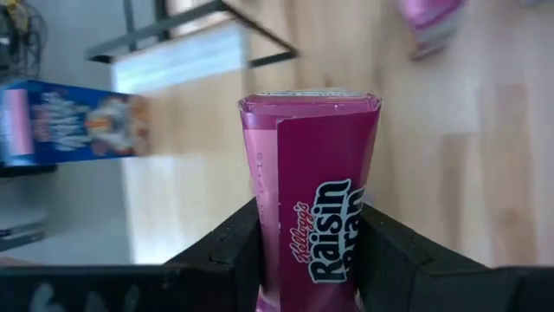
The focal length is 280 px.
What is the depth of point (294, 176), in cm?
7.4
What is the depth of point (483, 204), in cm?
32.2
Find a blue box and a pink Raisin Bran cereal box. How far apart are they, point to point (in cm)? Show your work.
Blue box: at (67, 124), depth ≈ 25.8 cm
Pink Raisin Bran cereal box: at (310, 128), depth ≈ 7.1 cm
Gap across the image ≈ 20.6 cm
Depth gap = 25.8 − 7.1 = 18.7 cm
Distance = √(gap across the image² + depth gap²) = √(20.6² + 18.7²) = 27.8 cm
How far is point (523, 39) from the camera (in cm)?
29.6
